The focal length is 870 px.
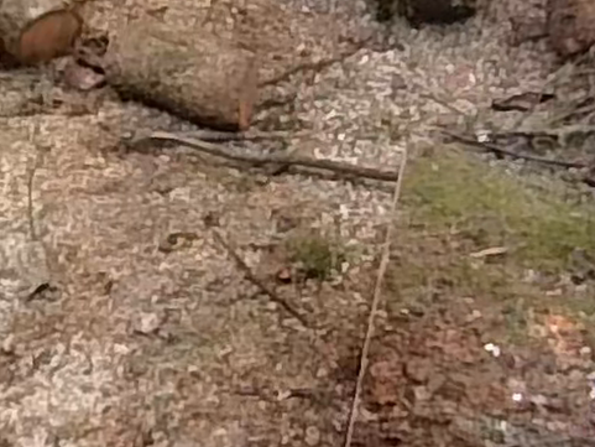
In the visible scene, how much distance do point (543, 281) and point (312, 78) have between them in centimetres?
72.3

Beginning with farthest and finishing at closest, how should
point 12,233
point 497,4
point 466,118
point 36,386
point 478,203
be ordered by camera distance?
point 497,4, point 466,118, point 12,233, point 36,386, point 478,203

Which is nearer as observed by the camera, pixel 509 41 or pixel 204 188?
pixel 204 188

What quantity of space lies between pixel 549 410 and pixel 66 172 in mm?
807

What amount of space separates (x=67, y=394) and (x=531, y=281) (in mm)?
560

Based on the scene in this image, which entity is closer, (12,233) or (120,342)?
(120,342)

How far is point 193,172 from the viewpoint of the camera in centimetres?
121.5

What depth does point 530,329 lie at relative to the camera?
0.654m

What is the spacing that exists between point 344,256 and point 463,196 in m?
0.376

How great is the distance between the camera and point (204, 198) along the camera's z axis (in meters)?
1.173

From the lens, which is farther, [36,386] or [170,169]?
[170,169]

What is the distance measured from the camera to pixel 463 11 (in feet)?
4.507

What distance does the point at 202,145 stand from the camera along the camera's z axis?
124.7cm

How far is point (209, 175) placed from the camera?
3.962 ft

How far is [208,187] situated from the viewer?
1188 millimetres

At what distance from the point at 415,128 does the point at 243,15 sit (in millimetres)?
392

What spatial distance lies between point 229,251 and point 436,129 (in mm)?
373

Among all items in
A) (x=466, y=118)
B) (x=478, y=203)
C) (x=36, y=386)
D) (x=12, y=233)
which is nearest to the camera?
(x=478, y=203)

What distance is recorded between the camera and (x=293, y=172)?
47.59 inches

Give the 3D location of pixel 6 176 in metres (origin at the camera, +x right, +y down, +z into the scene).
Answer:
(-0.418, -0.067, 1.229)

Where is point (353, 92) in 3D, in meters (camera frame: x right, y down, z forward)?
(0.084, -0.199, 1.320)

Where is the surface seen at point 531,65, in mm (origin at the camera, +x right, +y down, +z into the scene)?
(360, -244, 1351)

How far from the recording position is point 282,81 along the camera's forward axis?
4.338 ft
